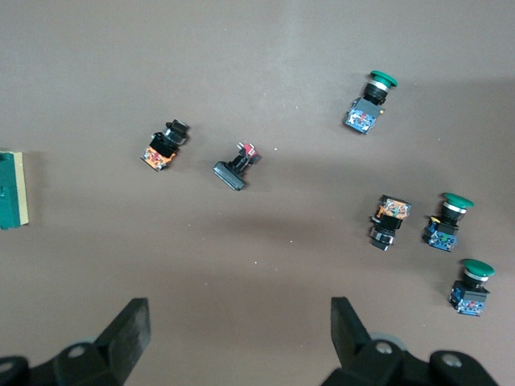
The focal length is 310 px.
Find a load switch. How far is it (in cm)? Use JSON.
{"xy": [14, 189], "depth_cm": 49.0}
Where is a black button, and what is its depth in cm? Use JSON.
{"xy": [232, 166], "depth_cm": 44.9}
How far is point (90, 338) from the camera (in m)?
0.568
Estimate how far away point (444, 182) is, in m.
0.447
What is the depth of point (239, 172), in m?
0.451
